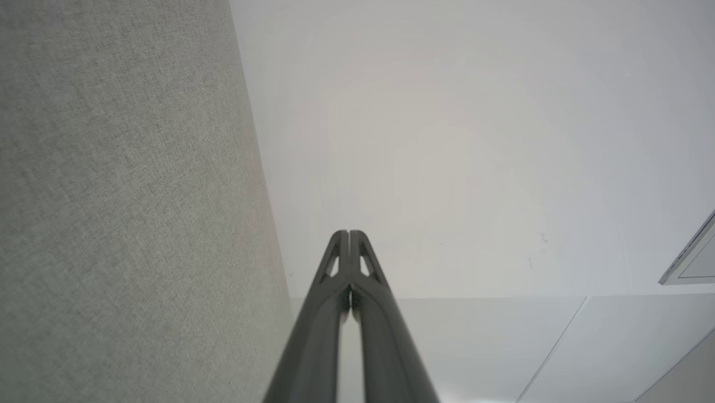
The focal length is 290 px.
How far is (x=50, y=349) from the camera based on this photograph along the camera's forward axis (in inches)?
4.75

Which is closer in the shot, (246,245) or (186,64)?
(186,64)

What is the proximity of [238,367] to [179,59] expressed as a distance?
299 mm

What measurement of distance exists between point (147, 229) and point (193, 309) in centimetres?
8.1

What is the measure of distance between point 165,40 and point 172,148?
7.6 centimetres

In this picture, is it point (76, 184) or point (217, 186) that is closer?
point (76, 184)

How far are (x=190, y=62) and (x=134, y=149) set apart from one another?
9.9 centimetres

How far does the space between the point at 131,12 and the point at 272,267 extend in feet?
1.14

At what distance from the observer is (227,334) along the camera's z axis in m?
0.27

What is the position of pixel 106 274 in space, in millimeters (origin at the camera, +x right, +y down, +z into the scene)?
(-137, 40, 149)

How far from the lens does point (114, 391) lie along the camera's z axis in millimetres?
153

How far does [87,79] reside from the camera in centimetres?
13.4

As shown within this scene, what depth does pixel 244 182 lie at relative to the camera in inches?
12.60

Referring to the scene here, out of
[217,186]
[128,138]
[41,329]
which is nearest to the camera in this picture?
[41,329]

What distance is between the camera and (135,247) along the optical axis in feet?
0.55

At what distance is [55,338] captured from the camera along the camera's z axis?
4.84 inches

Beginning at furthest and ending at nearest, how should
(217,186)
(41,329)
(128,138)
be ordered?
(217,186) > (128,138) > (41,329)

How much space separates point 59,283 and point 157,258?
6.1 centimetres

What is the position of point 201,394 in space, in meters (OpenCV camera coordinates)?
(-0.130, 0.160, 0.233)

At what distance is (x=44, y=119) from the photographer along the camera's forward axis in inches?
4.53

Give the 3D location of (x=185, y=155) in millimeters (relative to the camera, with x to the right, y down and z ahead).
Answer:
(-133, -35, 214)

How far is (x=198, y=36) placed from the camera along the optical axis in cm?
23.4

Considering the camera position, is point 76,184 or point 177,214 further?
point 177,214
